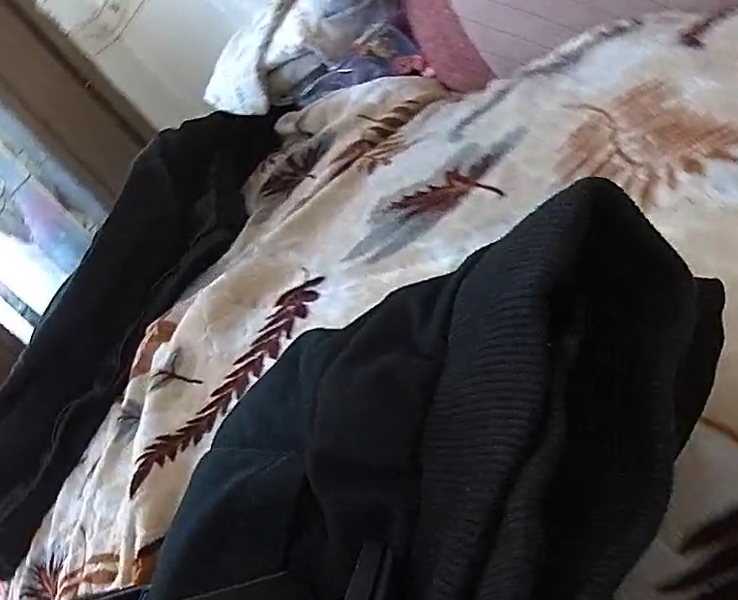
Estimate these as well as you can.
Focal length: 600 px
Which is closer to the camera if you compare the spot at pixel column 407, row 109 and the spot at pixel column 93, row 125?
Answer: Pretty sure it's the spot at pixel column 407, row 109.
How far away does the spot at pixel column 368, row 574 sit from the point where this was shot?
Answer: Depth: 9.7 cm.
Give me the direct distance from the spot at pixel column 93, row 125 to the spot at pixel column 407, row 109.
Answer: Close to 95.2 cm.
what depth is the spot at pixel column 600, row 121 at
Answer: Around 38.0 cm.
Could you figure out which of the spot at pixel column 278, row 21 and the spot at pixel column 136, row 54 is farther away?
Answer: The spot at pixel column 136, row 54 is farther.
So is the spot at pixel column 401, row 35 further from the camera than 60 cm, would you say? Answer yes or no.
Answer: Yes
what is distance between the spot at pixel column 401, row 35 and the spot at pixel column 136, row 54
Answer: About 93.6 cm.
